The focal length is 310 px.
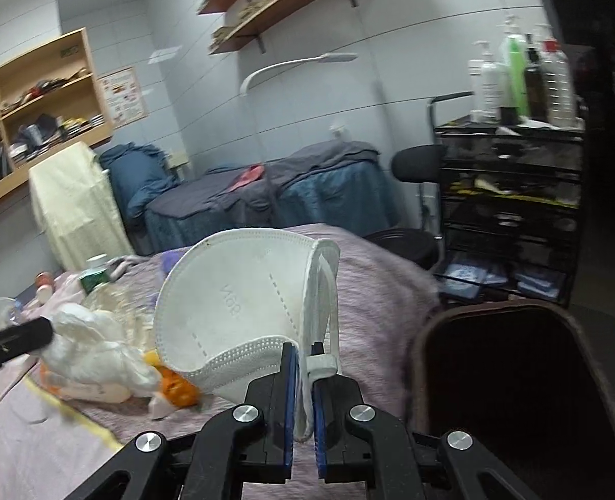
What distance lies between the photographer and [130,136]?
2506 mm

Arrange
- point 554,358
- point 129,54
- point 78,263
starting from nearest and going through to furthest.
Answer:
1. point 554,358
2. point 78,263
3. point 129,54

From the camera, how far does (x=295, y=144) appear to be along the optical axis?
5.629ft

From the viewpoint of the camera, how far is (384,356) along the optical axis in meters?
0.28

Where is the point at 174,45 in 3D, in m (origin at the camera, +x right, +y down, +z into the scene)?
(-1.156, -1.851, 2.181)

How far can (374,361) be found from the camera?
0.874ft

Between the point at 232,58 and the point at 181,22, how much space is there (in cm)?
86.5

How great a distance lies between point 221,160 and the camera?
2.44 metres

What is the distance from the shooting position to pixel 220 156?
2430 millimetres

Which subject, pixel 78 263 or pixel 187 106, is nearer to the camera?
pixel 78 263

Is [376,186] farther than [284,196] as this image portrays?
Yes

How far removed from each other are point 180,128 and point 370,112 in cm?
226.6

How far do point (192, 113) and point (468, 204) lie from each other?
8.334 feet

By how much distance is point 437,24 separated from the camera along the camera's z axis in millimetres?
827

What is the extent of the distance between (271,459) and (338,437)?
19mm

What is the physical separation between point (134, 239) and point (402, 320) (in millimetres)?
2201

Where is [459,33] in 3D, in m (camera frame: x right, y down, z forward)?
(0.514, -0.751, 0.794)

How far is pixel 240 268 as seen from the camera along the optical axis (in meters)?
0.13

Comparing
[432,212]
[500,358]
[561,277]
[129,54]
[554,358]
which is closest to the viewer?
[554,358]

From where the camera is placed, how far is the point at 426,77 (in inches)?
38.64

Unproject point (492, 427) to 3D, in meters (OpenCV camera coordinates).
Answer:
(0.310, 0.286, 0.392)

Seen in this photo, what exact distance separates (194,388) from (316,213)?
76.4 cm

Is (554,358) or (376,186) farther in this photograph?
(376,186)
